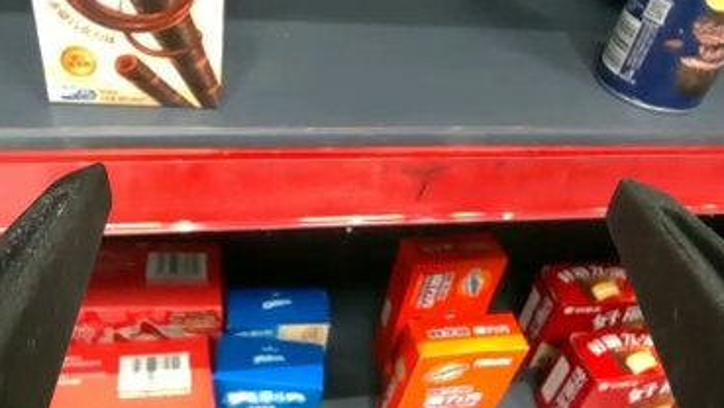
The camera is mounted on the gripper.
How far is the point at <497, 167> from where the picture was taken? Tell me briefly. The point at <497, 167> lies at roughly 13.7 inches from the camera.
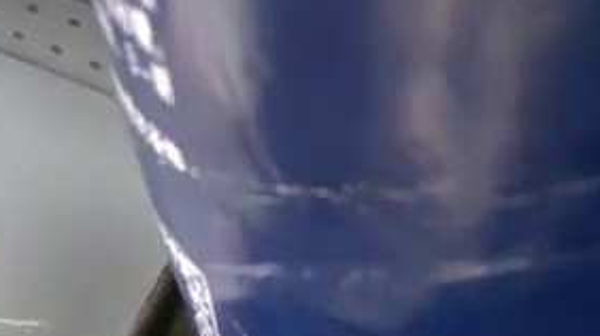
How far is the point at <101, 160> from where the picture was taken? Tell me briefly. The point at <101, 160> lies at roughly 13.3 inches from the camera.
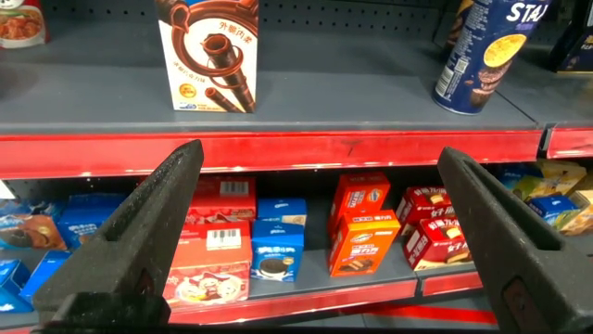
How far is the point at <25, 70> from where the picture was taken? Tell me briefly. The point at <25, 70> lies at roughly 13.2 inches from the camera.
